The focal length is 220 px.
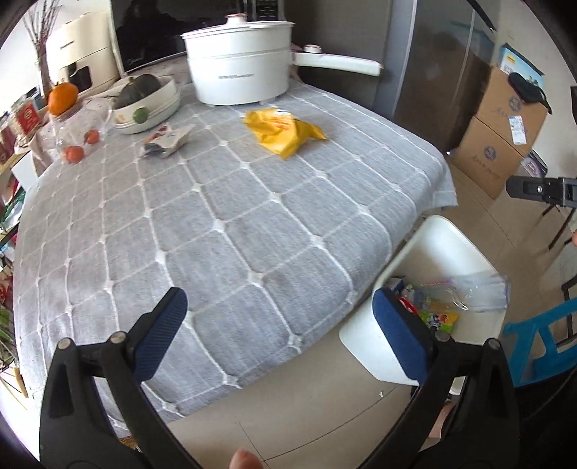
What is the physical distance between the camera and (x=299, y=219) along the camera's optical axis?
9.09 inches

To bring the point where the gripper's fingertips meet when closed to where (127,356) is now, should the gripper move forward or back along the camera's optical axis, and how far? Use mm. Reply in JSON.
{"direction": "back", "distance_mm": 76}

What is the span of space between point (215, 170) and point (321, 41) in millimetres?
643

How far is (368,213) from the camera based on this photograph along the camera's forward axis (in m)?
0.23

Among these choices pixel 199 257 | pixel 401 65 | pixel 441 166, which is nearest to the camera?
pixel 199 257

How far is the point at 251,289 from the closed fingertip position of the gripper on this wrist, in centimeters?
6.0

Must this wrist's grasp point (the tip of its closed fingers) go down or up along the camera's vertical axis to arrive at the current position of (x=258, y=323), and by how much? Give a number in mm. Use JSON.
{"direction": "down", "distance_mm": 44}

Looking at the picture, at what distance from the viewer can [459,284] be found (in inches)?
12.02

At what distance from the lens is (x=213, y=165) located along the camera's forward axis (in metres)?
0.29

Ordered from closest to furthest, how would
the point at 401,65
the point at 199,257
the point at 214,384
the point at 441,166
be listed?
the point at 214,384, the point at 199,257, the point at 441,166, the point at 401,65

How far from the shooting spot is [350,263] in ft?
0.66

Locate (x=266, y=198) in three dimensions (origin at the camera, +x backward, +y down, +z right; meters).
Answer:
(-0.249, -0.033, -0.015)

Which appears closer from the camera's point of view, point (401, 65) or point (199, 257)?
point (199, 257)

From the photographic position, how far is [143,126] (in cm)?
34.9

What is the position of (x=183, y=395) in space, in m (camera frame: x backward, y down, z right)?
(-0.140, 0.149, -0.085)

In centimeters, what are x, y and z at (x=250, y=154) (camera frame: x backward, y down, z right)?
(-30.0, -10.3, -4.1)

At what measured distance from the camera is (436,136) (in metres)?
0.68

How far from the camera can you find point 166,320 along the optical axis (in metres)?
0.08

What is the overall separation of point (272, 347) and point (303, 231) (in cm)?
11.5

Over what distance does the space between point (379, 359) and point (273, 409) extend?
0.24 metres

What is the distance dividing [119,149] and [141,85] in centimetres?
14.2

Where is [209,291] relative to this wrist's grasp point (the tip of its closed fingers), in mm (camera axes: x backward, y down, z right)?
(-51, 21, -61)

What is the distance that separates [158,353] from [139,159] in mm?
344

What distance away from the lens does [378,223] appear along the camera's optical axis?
0.740 feet

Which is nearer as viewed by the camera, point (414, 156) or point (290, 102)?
point (414, 156)

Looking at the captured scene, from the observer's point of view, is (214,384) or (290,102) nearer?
(214,384)

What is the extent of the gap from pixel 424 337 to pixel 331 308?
0.436 ft
